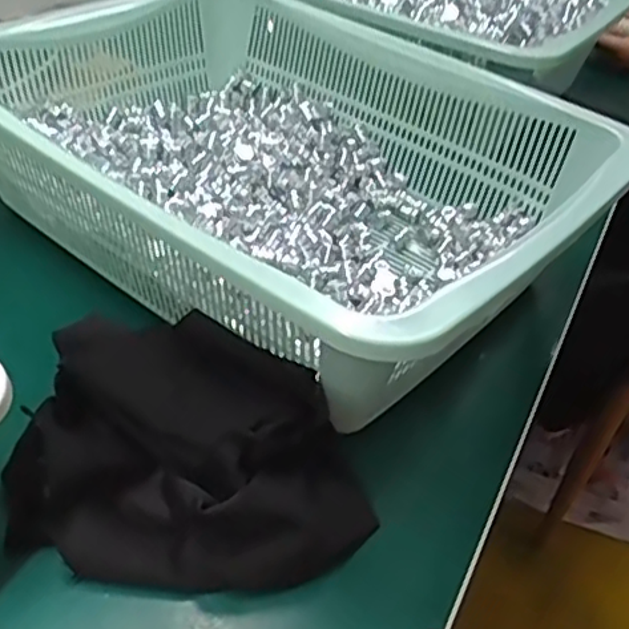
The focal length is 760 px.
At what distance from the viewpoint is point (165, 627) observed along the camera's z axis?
345 mm

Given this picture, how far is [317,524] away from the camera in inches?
14.13

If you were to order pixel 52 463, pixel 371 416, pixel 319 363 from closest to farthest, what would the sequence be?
pixel 52 463, pixel 319 363, pixel 371 416

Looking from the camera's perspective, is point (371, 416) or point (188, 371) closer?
point (188, 371)

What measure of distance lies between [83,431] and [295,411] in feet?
0.383

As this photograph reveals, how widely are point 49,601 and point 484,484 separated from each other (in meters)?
0.288

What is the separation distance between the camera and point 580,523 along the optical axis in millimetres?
1476

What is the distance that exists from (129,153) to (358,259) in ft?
0.716

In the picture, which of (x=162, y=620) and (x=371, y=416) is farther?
(x=371, y=416)

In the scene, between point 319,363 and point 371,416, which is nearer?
point 319,363

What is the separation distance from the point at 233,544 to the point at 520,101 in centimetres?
39.7

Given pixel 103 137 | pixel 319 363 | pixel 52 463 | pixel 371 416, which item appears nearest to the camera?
pixel 52 463

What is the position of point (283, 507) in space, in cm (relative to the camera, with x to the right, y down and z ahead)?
(-1.4, 9.1, 35.2)

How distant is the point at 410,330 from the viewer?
346 mm

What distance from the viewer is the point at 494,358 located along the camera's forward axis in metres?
0.539

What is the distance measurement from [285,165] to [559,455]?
1052 mm

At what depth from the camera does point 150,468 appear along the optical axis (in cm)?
37.9

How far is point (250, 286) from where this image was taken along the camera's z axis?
14.44 inches

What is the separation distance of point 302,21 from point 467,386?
37.7cm

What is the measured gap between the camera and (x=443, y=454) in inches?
19.55

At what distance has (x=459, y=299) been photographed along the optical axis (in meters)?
0.363

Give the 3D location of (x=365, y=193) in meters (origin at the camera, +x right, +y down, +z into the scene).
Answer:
(0.043, -0.102, 0.649)

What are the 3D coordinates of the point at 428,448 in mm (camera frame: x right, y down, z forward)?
(75, 88, 492)
